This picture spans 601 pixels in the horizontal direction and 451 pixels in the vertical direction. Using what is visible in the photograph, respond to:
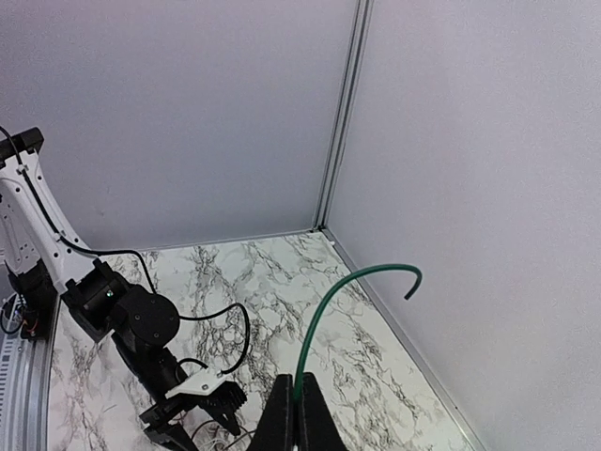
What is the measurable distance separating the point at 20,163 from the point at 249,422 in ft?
1.647

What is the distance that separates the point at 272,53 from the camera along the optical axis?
0.673m

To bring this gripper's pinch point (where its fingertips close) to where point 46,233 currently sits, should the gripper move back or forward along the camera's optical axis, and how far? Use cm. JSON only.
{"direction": "forward", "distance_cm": 21.3}

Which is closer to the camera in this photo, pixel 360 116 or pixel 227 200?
pixel 360 116

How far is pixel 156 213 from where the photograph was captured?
2.585 feet

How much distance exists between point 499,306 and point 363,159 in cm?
47.0

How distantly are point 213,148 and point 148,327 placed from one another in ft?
1.769

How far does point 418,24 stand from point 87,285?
0.712 m

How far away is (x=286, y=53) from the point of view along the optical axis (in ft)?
2.244

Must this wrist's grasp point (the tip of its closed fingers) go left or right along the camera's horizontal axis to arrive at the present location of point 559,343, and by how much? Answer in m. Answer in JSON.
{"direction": "right", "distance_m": 0.380}

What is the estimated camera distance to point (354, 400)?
1.690 feet

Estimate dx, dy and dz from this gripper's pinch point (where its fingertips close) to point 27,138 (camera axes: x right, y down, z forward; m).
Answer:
(-0.334, -0.158, 0.209)

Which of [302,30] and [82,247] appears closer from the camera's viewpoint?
[82,247]

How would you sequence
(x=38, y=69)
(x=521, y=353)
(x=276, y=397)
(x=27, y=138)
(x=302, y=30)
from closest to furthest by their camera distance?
1. (x=276, y=397)
2. (x=27, y=138)
3. (x=521, y=353)
4. (x=38, y=69)
5. (x=302, y=30)

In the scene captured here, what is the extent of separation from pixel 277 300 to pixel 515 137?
1.842ft

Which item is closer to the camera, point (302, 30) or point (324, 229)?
point (302, 30)

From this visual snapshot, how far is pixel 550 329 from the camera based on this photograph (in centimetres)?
34.8

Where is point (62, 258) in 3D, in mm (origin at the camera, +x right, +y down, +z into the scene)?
(-271, 42, 315)

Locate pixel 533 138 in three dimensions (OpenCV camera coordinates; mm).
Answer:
(343, -120, 362)

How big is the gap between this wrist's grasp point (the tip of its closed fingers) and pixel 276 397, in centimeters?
1.8

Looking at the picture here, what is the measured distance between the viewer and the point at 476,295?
1.589ft

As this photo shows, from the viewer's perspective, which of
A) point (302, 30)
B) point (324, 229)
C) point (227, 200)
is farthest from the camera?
point (324, 229)

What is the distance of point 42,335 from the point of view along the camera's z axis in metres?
0.488

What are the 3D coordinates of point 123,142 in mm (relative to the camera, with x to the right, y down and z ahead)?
(-385, -184, 655)

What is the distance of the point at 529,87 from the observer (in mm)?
352

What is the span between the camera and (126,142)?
2.158 ft

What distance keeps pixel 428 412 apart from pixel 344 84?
2.544ft
